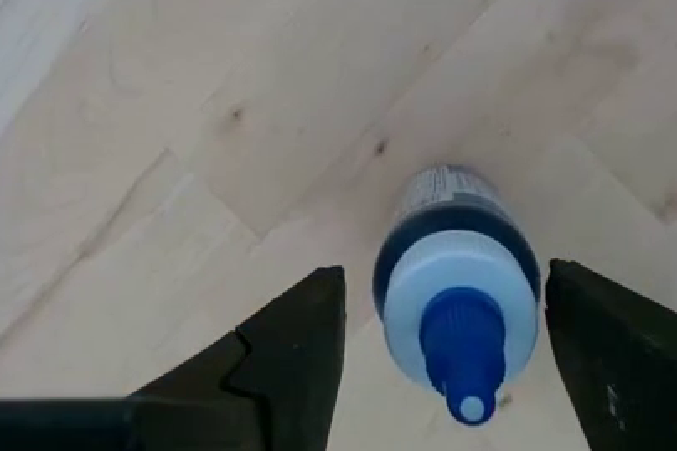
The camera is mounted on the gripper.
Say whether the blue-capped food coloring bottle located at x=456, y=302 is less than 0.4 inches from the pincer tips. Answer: no
